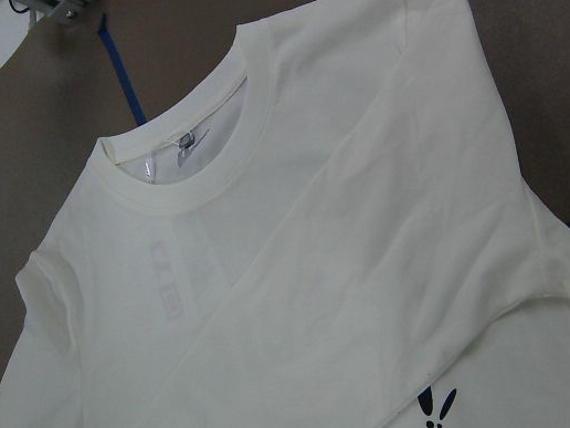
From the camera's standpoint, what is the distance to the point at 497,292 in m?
0.30

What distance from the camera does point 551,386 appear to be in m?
0.29

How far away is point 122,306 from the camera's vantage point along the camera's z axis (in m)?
0.45

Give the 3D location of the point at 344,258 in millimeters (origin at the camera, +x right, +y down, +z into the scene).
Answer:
(41, 30, 352)

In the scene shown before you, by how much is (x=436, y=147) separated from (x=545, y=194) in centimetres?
7.1

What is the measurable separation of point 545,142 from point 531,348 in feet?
0.40

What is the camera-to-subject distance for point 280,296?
375 millimetres

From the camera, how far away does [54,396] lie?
0.49 metres

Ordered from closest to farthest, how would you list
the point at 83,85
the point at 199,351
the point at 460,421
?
the point at 460,421 < the point at 199,351 < the point at 83,85

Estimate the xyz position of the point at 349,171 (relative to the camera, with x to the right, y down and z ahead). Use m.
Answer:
(0.045, -0.029, 0.356)

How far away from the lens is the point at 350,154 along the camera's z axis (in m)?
0.36

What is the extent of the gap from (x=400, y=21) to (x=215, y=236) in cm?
21.0

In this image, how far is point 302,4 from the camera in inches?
14.94

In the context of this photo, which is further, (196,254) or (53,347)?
(53,347)

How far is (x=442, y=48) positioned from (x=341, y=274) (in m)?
0.16

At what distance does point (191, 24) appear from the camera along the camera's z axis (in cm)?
42.8

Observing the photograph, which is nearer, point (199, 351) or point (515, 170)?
point (515, 170)

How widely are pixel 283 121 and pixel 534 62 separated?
174 millimetres

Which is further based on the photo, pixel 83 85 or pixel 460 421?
pixel 83 85

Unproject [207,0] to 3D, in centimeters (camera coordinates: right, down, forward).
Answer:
(-6.4, -17.7, 42.1)

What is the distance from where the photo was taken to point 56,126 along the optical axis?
1.644 ft

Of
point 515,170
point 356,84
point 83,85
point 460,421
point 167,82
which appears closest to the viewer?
point 515,170
